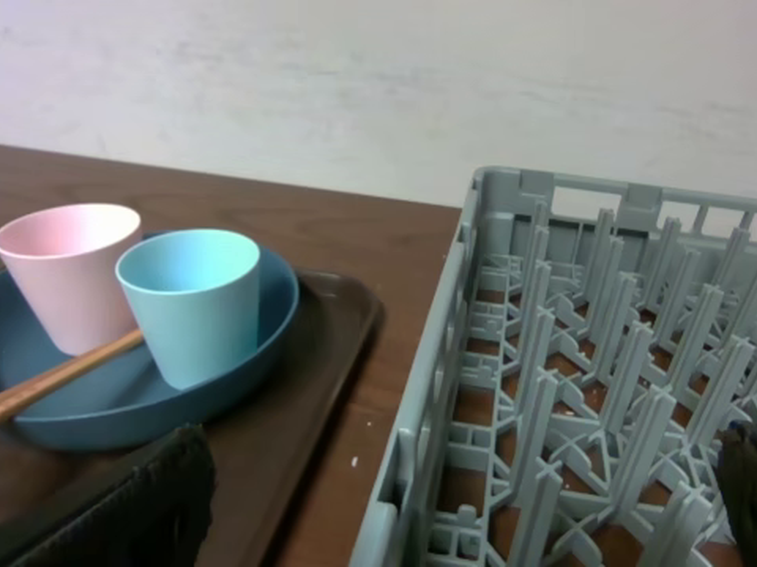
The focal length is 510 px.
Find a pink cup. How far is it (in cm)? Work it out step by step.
Position in the image: (82, 314)
Edge pixels: (26, 299), (133, 245)
Span in pixels = √((133 - 26)² + (299 - 245)²) = 120 px
Actual span ≈ 6.8 cm
Distance from the camera = focal length · actual span / span in pixels = 510 · 6.8 / 120 = 28.9 cm
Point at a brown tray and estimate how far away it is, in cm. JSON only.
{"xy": [264, 435], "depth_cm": 30.3}
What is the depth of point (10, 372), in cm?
31.3
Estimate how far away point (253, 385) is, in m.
0.306
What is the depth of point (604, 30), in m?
0.509
